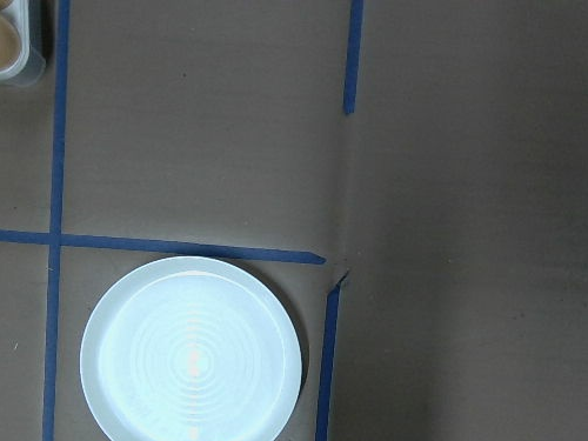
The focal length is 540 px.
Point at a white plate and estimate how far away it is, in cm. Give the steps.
Location: (191, 361)
Edge pixels: (82, 344), (299, 383)
Apparent span = √((299 - 82)² + (383 - 344)²) = 220 px
True span ≈ 18.3 cm
Distance = focal length · true span / apparent span = 540 · 18.3 / 220 = 44.9 cm
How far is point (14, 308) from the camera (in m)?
0.466
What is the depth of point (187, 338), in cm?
45.9
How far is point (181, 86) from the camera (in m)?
0.445
